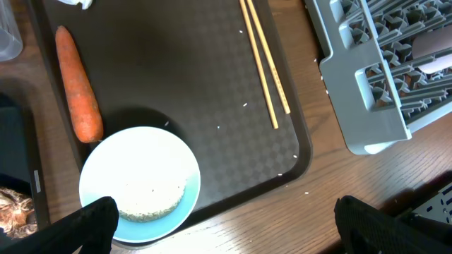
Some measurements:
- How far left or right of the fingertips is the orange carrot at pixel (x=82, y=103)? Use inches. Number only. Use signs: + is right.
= -6.2
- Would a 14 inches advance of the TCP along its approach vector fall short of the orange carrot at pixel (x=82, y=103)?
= no
